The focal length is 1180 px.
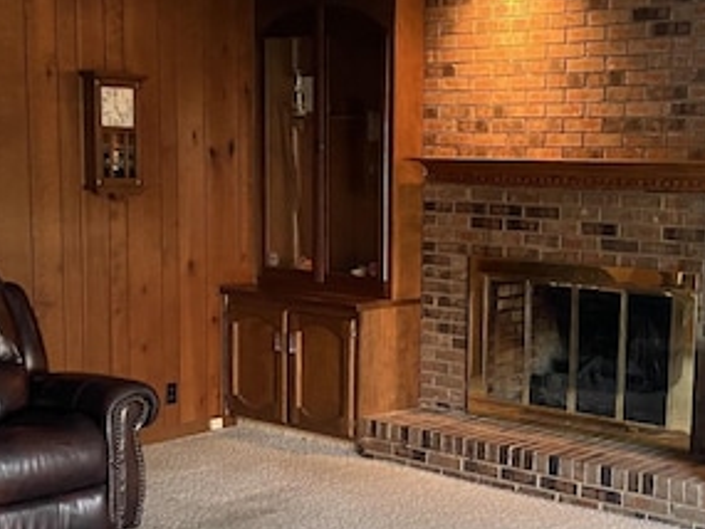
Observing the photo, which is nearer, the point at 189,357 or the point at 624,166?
the point at 624,166

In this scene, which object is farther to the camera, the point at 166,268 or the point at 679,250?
the point at 166,268

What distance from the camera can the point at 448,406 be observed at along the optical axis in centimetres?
601

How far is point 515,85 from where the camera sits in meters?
5.68

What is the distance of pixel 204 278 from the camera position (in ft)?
20.9

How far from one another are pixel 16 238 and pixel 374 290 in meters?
1.71

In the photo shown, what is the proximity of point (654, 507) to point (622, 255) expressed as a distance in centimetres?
120

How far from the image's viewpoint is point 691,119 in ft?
16.5

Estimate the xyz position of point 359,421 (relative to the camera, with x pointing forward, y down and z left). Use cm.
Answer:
(587, 78, -4)

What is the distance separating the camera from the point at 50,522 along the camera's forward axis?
428 centimetres

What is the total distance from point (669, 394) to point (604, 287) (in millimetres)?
586

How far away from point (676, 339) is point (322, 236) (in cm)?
202

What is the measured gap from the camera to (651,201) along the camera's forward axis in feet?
17.0

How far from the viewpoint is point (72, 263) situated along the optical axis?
5788mm

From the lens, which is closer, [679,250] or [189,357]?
[679,250]

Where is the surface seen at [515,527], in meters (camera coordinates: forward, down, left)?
(4.61, 1.05, -0.65)

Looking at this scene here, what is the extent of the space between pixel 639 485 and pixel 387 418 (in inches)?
58.4

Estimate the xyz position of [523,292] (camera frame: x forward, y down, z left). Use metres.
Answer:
(5.73, 0.14, -0.84)

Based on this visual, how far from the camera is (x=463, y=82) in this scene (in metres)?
5.91

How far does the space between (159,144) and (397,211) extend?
123 cm

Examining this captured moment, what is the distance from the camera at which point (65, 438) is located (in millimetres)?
4341
